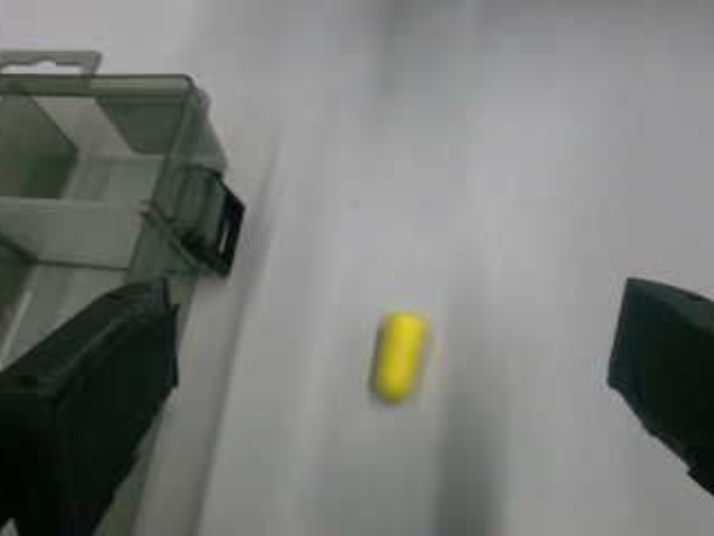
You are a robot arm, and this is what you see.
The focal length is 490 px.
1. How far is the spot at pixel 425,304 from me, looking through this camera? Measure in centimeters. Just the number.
15.9
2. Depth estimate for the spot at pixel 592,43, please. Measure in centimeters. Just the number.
20.1
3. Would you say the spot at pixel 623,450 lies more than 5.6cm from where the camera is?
Yep.
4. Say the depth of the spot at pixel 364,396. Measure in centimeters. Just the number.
14.8
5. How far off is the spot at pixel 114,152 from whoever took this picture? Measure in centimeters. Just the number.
18.8
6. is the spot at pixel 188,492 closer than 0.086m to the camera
Nope.
